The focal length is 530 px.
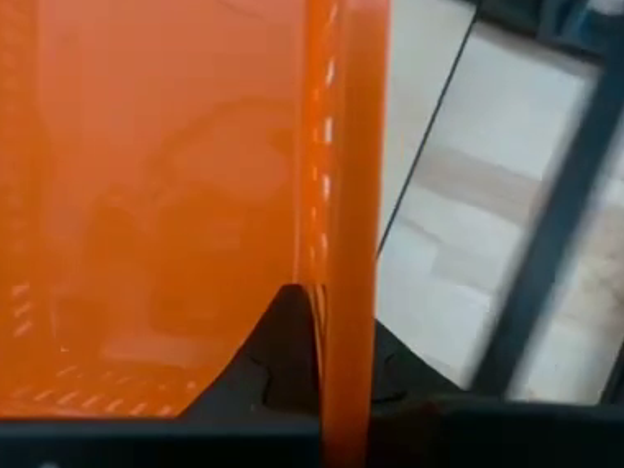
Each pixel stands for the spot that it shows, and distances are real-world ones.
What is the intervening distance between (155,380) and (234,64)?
0.354 feet

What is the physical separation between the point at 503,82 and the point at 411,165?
0.070 meters

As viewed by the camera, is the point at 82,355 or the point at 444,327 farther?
the point at 444,327

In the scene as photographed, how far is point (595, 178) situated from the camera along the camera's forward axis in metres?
0.312

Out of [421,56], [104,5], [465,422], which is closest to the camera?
[465,422]

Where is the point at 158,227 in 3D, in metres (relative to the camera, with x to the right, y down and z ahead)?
(-0.051, -0.002, 0.172)

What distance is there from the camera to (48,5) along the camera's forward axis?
161 mm

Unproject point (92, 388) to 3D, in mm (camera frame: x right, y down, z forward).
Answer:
(-75, 53, 176)

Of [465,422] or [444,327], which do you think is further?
[444,327]

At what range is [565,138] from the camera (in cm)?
30.7

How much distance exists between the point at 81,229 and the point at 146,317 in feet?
0.124

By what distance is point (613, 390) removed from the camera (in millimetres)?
317

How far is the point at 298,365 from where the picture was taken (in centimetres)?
7.0

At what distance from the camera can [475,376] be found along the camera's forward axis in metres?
0.306

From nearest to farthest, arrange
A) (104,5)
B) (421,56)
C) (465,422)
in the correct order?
(465,422)
(104,5)
(421,56)

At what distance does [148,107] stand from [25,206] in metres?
0.056

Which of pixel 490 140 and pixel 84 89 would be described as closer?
pixel 84 89

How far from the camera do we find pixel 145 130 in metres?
0.167

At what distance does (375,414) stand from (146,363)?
0.445 ft

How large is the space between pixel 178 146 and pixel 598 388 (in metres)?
0.275

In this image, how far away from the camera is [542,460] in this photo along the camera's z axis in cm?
3.7

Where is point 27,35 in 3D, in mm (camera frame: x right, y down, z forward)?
(-94, -66, 163)

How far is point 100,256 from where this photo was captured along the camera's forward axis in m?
0.174
